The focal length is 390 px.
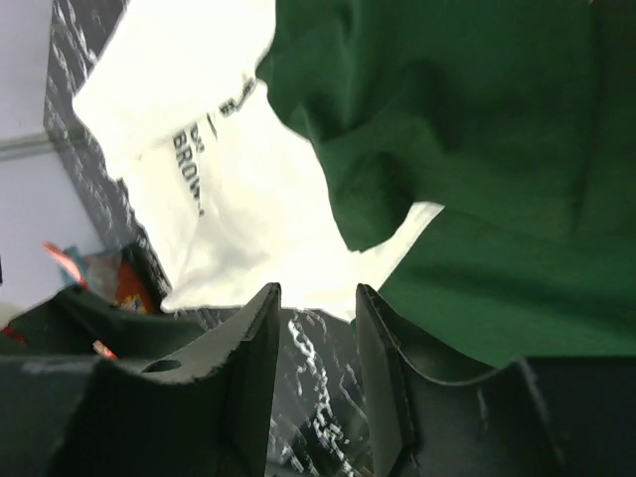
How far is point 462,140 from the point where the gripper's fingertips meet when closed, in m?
0.098

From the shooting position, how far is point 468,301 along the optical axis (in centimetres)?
22.8

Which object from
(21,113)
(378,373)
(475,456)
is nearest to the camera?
(475,456)

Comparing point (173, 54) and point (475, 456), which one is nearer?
point (475, 456)

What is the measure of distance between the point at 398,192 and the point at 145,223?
17.96 inches

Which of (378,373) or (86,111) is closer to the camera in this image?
(378,373)

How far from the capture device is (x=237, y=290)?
425 mm

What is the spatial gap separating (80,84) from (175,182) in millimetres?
261

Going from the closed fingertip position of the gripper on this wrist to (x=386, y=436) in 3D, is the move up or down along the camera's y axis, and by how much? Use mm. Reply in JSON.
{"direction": "down", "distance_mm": 23}

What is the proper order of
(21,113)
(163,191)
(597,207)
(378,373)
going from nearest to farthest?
(378,373)
(597,207)
(163,191)
(21,113)

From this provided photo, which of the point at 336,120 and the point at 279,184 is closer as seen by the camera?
the point at 336,120

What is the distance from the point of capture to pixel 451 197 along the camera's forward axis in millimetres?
208

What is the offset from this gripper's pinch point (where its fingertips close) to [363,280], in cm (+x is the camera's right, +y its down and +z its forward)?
(3.2, 0.8, 13.3)

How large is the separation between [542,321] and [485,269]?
38mm

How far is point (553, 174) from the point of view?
0.174 metres

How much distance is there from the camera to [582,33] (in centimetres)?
14.9

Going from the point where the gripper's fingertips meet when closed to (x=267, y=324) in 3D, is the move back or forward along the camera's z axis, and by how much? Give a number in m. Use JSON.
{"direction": "back", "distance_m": 0.039}

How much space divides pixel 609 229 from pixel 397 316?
0.123 meters

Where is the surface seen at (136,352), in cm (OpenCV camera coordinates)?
(-14.4, 8.5, 30.0)

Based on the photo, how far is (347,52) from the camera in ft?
0.682

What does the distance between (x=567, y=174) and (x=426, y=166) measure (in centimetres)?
6.2

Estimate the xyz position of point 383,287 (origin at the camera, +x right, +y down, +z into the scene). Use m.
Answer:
(0.043, 0.032, 0.273)

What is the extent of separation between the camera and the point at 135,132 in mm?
461

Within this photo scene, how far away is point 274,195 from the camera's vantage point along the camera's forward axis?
0.323 m

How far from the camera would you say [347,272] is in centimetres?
29.1

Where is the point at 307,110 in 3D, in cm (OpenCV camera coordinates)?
(-0.8, -7.6, 22.5)

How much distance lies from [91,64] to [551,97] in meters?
0.550
